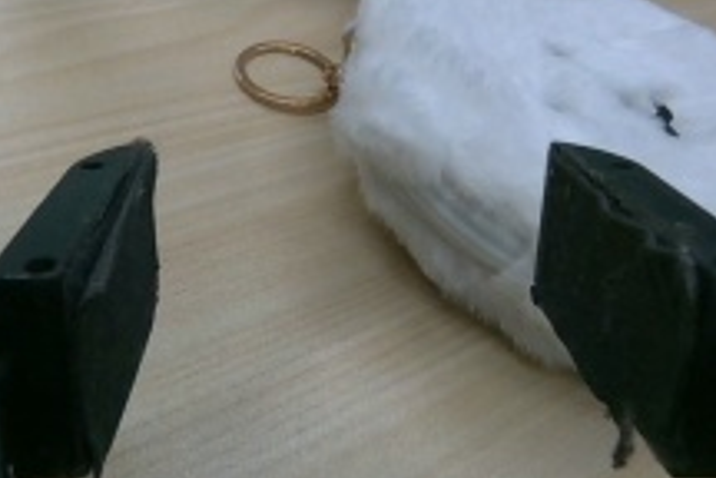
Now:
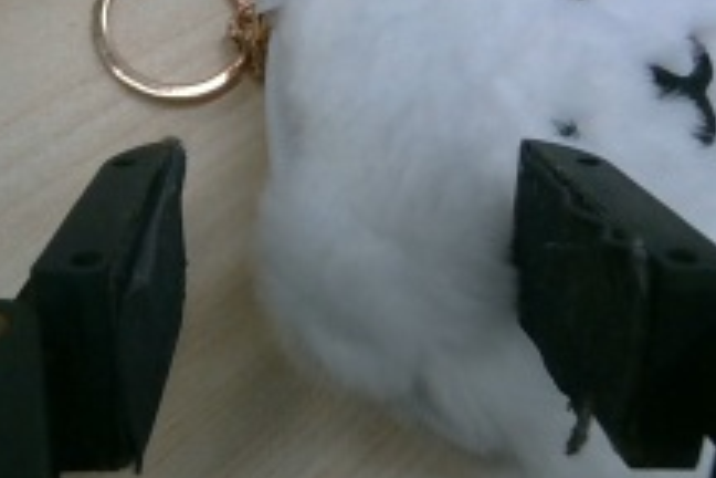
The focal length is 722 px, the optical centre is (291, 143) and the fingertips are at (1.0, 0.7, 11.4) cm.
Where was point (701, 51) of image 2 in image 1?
[659, 104]
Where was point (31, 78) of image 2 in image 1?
[190, 80]
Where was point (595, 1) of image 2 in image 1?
[573, 59]
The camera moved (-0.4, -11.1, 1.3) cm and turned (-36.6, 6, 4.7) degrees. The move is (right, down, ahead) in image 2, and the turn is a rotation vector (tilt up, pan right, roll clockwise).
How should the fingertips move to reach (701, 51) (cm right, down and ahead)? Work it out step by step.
Same point in image 1: (659, 104)
Lens distortion: small
Without the rotation = (659, 104) rotated by (36.6, -6, -4.7) degrees = (633, -477)
Shift in y = -477 - 51 = -528 px
Pixels from centre = -477 - 143 = -620 px
Depth = (focal length * move down - pixels from centre * move ahead) / shift = (722 * (-11.1) - (-620) * 1.3) / (-528) = (-8014.2 - (-806)) / (-528) = -7208.2 / (-528) = 13.7 cm
Right of the camera = (x - centre x) * depth / focal length = (701 - 291) * 13.7 / 722 = 7.8 cm
Down from the camera = (y - centre y) * depth / focal length = (51 - 143) * 13.7 / 722 = -1.7 cm
From the fingertips = (right, down, depth) - fingertips = (7.8, -1.7, 13.7) - (1.0, 0.7, 11.4) = (6.8, -2.4, 2.3) cm
Is that point where the fingertips would close? no
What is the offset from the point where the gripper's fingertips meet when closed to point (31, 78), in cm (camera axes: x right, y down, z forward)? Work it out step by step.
Same point in image 1: (190, 80)
Lens distortion: small
Without the rotation = (190, 80) rotated by (36.6, -6, -4.7) degrees = (31, -490)
Shift in y = -490 - 78 = -568 px
Pixels from centre = -490 - 143 = -633 px
Depth = (focal length * move down - pixels from centre * move ahead) / shift = (722 * (-11.1) - (-633) * 1.3) / (-568) = (-8014.2 - (-822.9)) / (-568) = -7191.3 / (-568) = 12.7 cm
Right of the camera = (x - centre x) * depth / focal length = (31 - 291) * 12.7 / 722 = -4.6 cm
Down from the camera = (y - centre y) * depth / focal length = (78 - 143) * 12.7 / 722 = -1.1 cm
From the fingertips = (right, down, depth) - fingertips = (-4.6, -1.1, 12.7) - (1.0, 0.7, 11.4) = (-5.6, -1.8, 1.3) cm
Is that point where the fingertips would close? no
